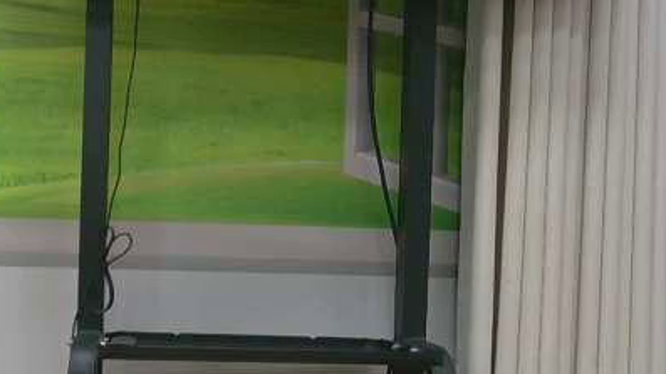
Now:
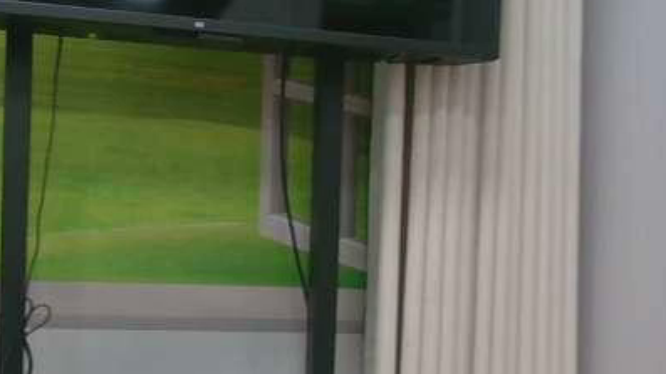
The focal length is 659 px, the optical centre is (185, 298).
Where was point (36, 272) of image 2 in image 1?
[115, 211]
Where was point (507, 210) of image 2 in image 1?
[619, 137]
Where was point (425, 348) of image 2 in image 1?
[527, 285]
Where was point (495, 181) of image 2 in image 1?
[606, 106]
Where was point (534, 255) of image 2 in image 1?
[651, 186]
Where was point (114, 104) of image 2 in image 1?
[195, 41]
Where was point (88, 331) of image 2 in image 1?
[167, 272]
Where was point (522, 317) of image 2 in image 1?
[637, 254]
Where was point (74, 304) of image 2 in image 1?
[154, 244]
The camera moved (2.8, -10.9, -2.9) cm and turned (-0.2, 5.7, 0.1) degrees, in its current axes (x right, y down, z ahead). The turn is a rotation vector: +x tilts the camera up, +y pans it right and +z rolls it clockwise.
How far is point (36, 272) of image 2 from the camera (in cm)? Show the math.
Same point in image 1: (115, 211)
Lens distortion: small
Without the rotation = (115, 211) rotated by (0.2, -5.7, -0.1) degrees = (48, 207)
Disparity in y = 207 − 272 = -65 px
Pixels from centre = 207 − 298 = -91 px
Depth = (focal length × move down − pixels from centre × move ahead) / disparity = (659 × (-10.9) − (-91) × (-2.9)) / (-65) = (-7183.1 − 263.9) / (-65) = -7447 / (-65) = 114.6 cm
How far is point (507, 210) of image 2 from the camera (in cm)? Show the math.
Same point in image 1: (619, 137)
Lens distortion: small
Without the rotation = (619, 137) rotated by (0.2, -5.7, -0.1) degrees = (531, 143)
Disparity in y = 143 − 210 = -67 px
Pixels from centre = 143 − 298 = -155 px
Depth = (focal length × move down − pixels from centre × move ahead) / disparity = (659 × (-10.9) − (-155) × (-2.9)) / (-67) = (-7183.1 − 449.5) / (-67) = -7632.6 / (-67) = 113.9 cm
